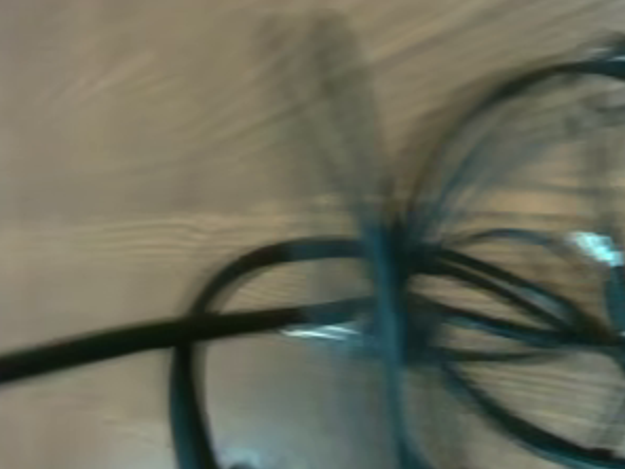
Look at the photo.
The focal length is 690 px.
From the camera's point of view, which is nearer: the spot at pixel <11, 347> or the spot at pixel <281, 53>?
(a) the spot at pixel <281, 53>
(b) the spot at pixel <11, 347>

a

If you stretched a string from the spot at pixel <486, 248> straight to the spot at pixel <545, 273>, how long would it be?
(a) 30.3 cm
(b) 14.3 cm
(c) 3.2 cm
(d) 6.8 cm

c

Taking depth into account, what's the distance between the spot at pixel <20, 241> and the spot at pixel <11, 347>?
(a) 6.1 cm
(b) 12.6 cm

b

